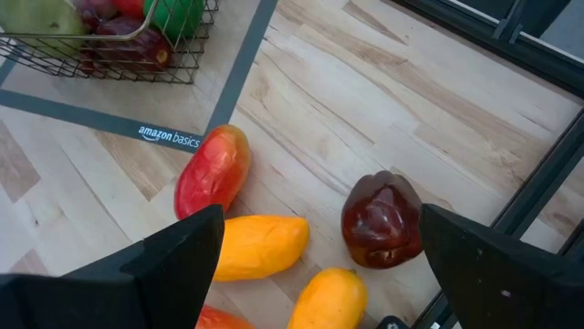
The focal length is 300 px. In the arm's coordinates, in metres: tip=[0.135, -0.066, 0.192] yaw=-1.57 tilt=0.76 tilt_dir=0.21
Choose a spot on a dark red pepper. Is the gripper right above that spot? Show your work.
Dark red pepper: at (380, 220)
Spot straight below the gripper: (346, 260)
Offset right in the image ≈ 0.031 m
Offset up in the image ≈ 0.025 m
Image right, in the arm's axes = (cos(yaw), sin(yaw)) = (cos(-1.57), sin(-1.57)) = (0.001, -1.000)
Image up, in the arm's axes = (-sin(yaw), cos(yaw)) = (1.000, 0.001)
Move = offset right × image right + offset up × image up = 0.031 × (0.001, -1.000) + 0.025 × (1.000, 0.001) = (0.025, -0.031) m
New position = tip + move = (0.135, -0.066) + (0.025, -0.031) = (0.160, -0.097) m
Distance to move = √(0.025² + (-0.031)²) = 0.040 m
Lined up (within 0.02 m)? 0.040 ≥ 0.02, so no
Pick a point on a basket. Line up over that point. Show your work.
Basket: at (100, 59)
Spot straight below the gripper: (346, 260)
Offset right in the image ≈ -0.308 m
Offset up in the image ≈ 0.257 m
Image right, in the arm's axes = (cos(yaw), sin(yaw)) = (cos(-1.57), sin(-1.57)) = (0.001, -1.000)
Image up, in the arm's axes = (-sin(yaw), cos(yaw)) = (1.000, 0.001)
Move = offset right × image right + offset up × image up = -0.308 × (0.001, -1.000) + 0.257 × (1.000, 0.001) = (0.257, 0.308) m
New position = tip + move = (0.135, -0.066) + (0.257, 0.308) = (0.392, 0.242) m
Distance to move = √(0.257² + 0.308²) = 0.401 m
Lined up before the move (within 0.02 m)? 0.401 ≥ 0.02, so no
